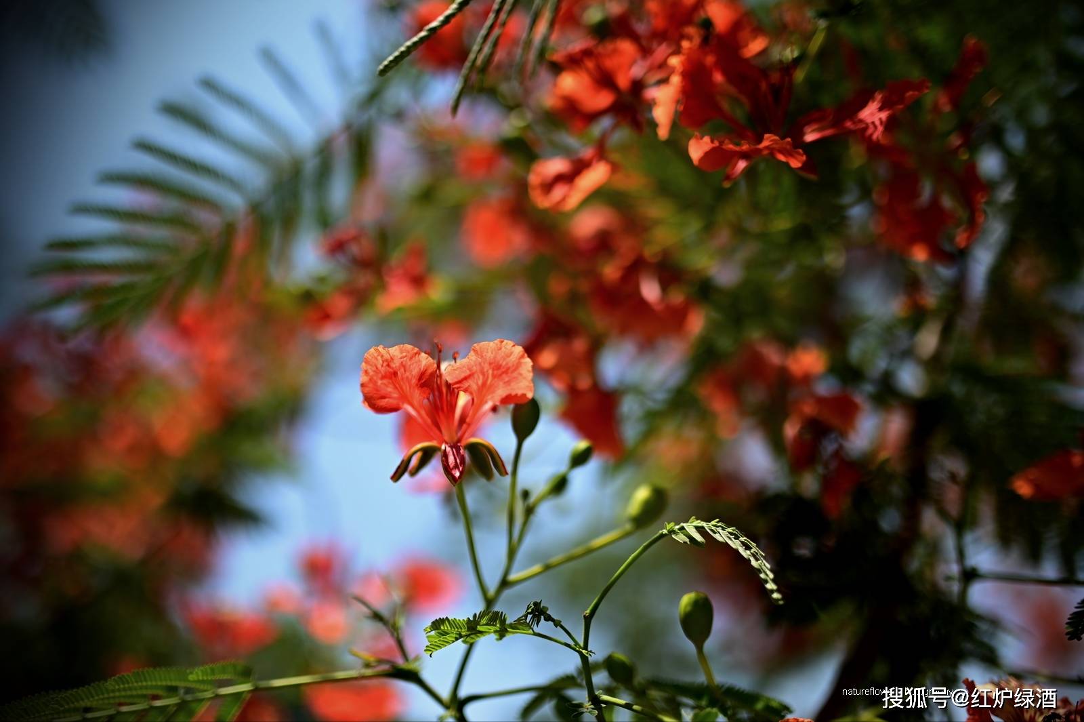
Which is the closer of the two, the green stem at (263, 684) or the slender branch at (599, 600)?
slender branch
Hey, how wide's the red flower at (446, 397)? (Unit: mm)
63
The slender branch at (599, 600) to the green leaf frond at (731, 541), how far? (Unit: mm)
49
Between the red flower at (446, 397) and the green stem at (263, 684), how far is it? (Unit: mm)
134
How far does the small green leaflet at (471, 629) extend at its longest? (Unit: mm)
36
